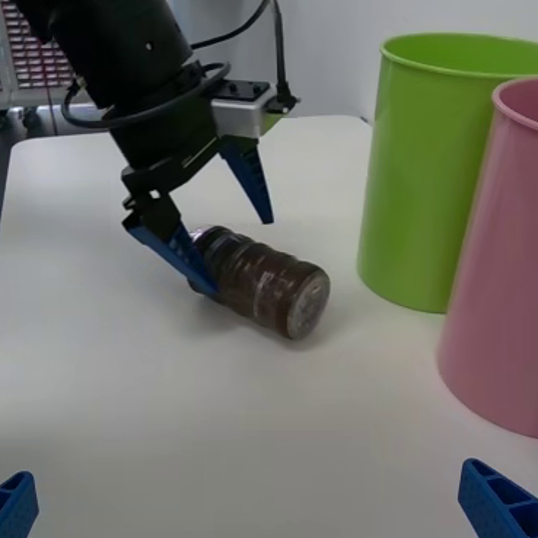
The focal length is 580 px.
[request] The bottle at (264, 285): how long?
[reply] approx. 11cm
[request] How wide does the bottle at (264, 285) measure?
[reply] approx. 6cm
